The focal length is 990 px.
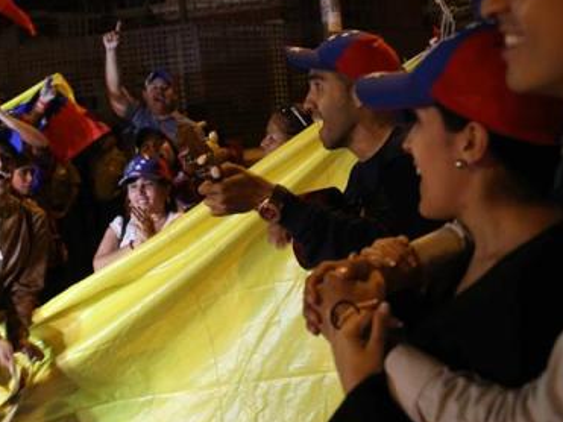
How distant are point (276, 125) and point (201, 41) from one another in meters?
9.59

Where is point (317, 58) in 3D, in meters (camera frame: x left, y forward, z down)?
(-0.12, 3.23, -0.50)

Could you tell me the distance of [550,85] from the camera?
1.47m

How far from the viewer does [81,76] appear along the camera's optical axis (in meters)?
17.7

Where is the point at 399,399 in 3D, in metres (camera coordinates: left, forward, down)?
(-0.18, 1.55, 0.29)

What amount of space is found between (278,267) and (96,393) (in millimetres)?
963

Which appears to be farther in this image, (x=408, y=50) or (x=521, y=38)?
(x=408, y=50)

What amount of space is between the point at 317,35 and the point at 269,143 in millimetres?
11562

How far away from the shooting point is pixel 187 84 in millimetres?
16059

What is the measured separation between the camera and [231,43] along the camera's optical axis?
52.9 feet

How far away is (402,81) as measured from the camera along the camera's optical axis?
6.38 ft

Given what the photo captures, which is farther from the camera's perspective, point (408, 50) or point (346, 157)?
point (408, 50)

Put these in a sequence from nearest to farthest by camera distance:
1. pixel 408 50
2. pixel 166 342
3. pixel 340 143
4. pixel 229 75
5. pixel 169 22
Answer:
pixel 340 143, pixel 166 342, pixel 229 75, pixel 408 50, pixel 169 22

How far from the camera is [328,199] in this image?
3.32 meters

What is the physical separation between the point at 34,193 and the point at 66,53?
12617 mm

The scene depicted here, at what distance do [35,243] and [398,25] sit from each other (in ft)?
84.2

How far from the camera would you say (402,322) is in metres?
2.23

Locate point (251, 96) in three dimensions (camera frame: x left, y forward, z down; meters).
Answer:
(0.49, 15.81, -1.84)

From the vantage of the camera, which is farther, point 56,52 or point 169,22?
point 169,22

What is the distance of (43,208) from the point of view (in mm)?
5865

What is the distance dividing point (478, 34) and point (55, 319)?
9.78 ft

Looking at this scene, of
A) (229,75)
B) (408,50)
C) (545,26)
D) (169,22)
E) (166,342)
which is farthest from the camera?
(169,22)

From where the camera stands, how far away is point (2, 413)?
411cm
